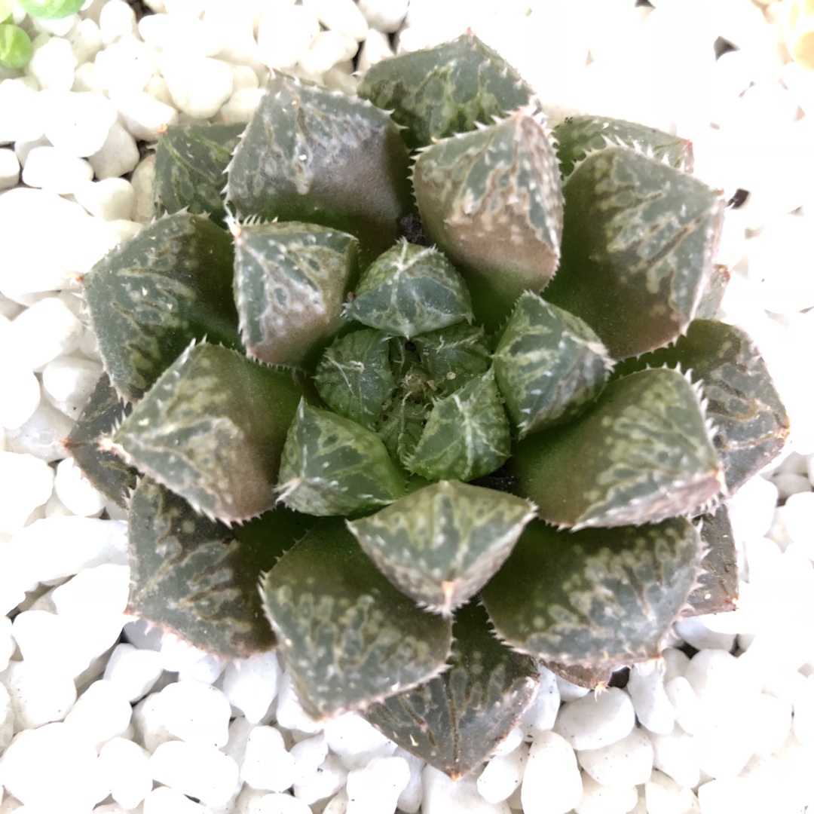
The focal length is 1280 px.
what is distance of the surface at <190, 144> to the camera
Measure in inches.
5.4
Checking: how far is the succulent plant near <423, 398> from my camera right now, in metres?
0.137
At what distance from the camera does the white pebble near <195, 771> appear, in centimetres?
14.1
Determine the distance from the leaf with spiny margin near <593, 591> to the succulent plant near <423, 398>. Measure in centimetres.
2.9
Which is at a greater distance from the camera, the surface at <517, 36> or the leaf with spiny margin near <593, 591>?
surface at <517, 36>
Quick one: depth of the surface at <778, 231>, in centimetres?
16.3
